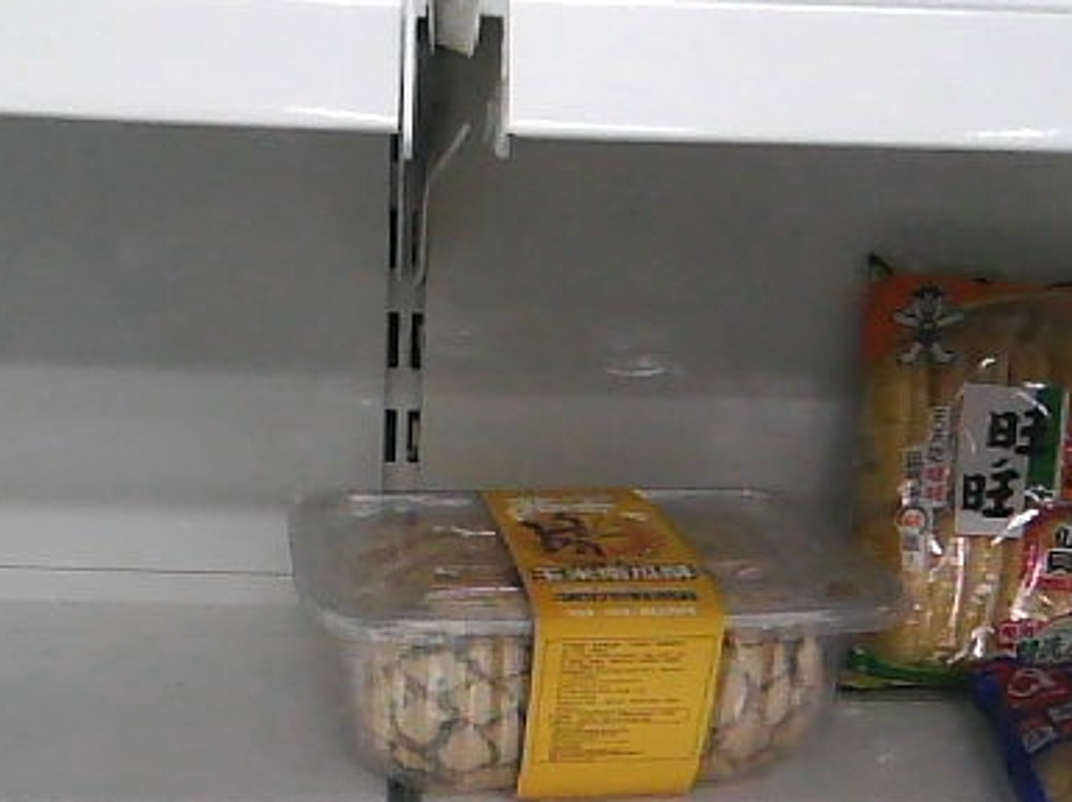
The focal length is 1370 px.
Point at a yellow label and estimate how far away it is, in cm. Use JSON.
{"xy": [630, 616], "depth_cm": 51.9}
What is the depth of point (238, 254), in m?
0.662
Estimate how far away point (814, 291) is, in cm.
68.5
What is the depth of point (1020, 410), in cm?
65.2
